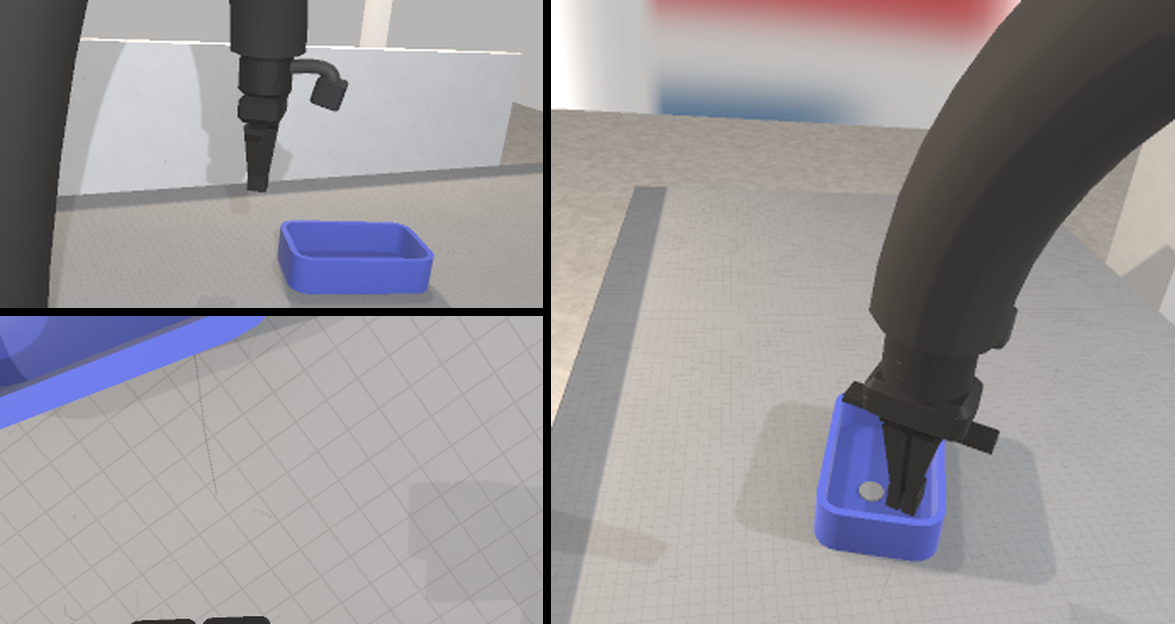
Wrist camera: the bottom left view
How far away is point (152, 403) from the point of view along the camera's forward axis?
7.78 inches

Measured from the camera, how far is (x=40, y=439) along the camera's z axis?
20.0 cm

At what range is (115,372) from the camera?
15.7cm

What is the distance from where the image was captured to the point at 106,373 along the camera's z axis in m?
0.157

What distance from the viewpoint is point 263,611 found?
0.215 metres

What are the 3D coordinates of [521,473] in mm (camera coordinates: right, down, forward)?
(69, 1, 205)

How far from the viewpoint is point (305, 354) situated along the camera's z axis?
0.195 metres

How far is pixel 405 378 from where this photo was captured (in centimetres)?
19.7

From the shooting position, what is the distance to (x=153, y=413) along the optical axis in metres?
0.198

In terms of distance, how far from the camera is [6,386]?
191 millimetres

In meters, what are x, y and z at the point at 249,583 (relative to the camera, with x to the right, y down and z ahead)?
(-0.007, 0.032, 0.212)

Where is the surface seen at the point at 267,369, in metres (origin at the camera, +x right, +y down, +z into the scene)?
(-0.001, -0.027, 0.196)
